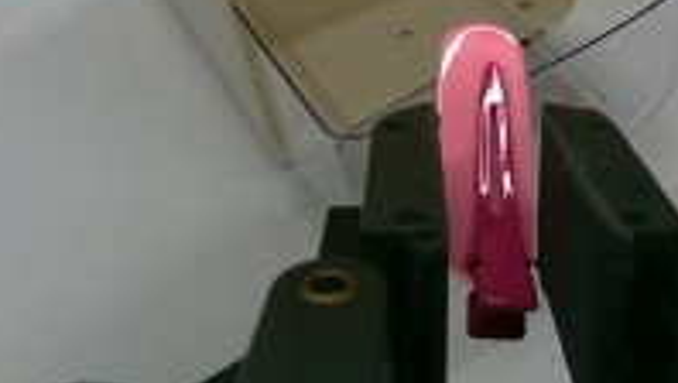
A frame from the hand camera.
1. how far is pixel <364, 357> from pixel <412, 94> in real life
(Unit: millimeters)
198 mm
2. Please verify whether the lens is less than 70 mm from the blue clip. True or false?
I can't tell, because I don't see any blue clip.
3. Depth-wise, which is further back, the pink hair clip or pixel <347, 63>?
pixel <347, 63>
